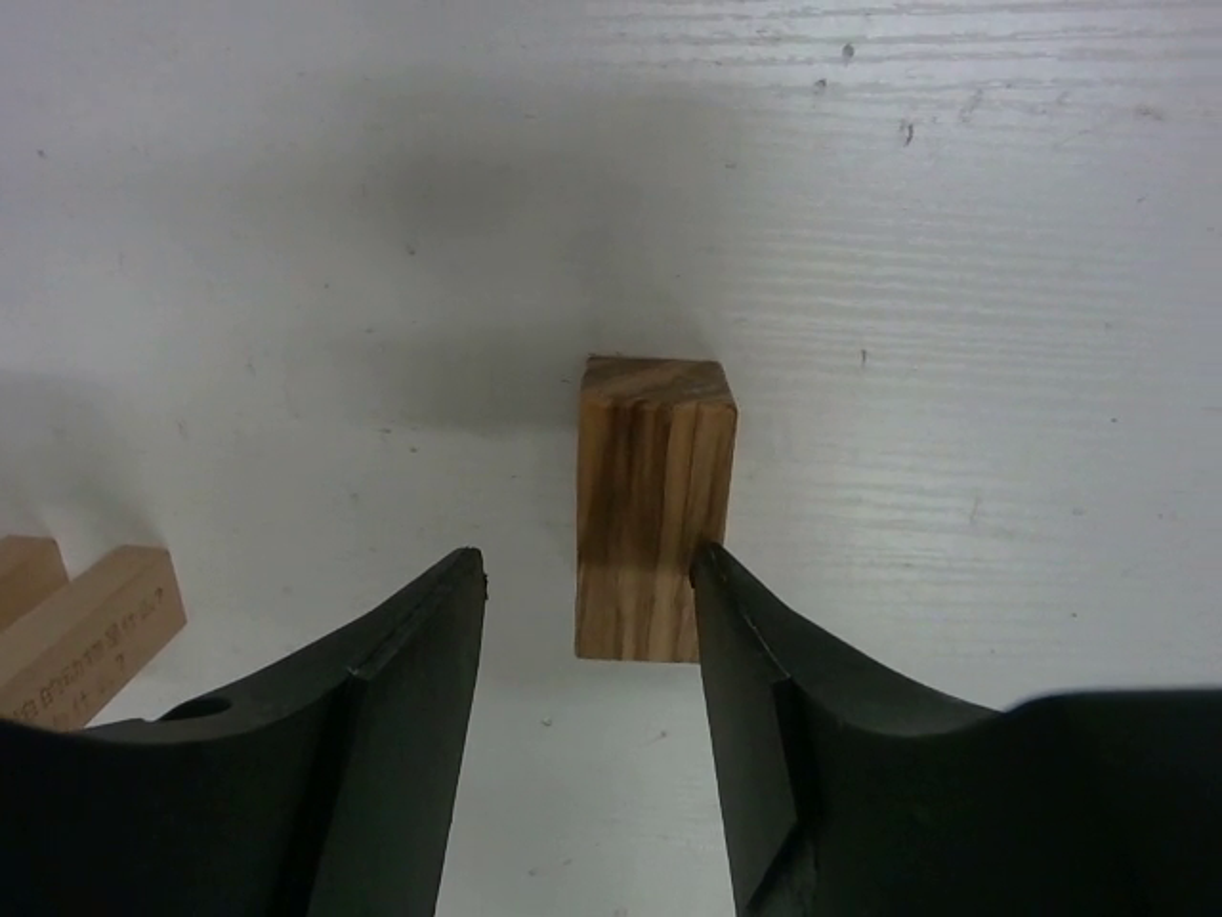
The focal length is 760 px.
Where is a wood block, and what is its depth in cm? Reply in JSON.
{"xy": [659, 419], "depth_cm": 14.1}
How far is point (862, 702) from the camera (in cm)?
7.3
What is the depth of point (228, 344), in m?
0.174
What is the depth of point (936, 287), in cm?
15.4
